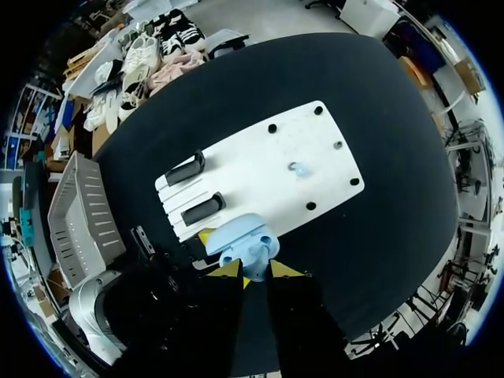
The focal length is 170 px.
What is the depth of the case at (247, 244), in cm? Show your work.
Real size ~ 4.3 cm
Endpoints: (216, 228), (272, 258)
Size in the image = sqrt((272 - 216)**2 + (258 - 228)**2) = 64 px
Distance from the camera = focal length * real size / size in the image = 170 * 4.3 / 64 = 11.4 cm
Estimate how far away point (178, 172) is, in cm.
20.6
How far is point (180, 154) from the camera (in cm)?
23.7
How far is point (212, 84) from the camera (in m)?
0.231
